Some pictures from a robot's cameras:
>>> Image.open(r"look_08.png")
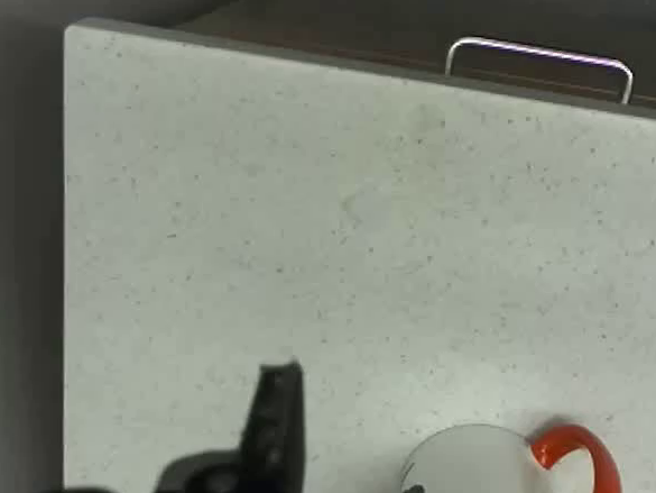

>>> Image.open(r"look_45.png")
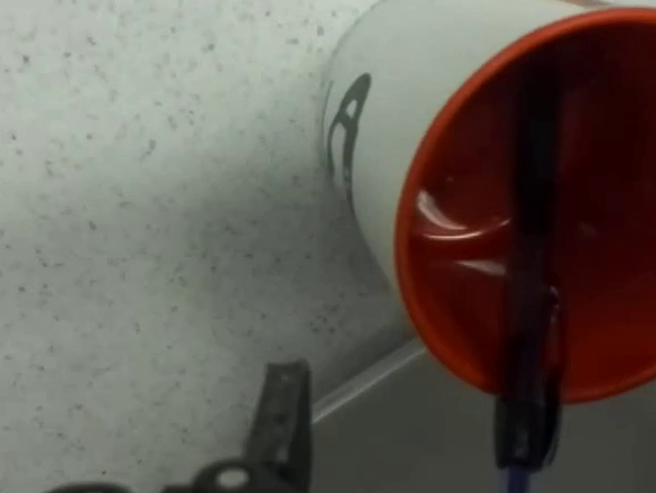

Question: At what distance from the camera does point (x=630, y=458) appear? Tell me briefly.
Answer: About 28.4 centimeters from the camera.

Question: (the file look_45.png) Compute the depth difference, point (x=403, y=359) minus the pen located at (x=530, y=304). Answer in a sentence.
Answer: It's 8.3 centimeters farther away.

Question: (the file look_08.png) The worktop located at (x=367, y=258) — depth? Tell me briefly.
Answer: Around 40.0 centimeters.

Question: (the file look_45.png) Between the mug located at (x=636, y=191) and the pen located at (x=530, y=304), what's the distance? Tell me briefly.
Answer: Close to 4.6 centimeters.

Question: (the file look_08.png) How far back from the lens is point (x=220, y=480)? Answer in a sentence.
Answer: It's roughly 11.4 centimeters from the lens.

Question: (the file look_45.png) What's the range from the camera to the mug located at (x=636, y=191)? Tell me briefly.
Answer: 20.2 centimeters, roughly.

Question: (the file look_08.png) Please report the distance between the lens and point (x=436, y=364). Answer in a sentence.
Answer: It's about 41.6 centimeters away.

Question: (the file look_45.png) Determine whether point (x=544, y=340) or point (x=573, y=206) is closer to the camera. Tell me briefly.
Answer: point (x=544, y=340)

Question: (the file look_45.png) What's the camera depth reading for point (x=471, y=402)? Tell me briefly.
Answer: Estimated at 27.0 centimeters.

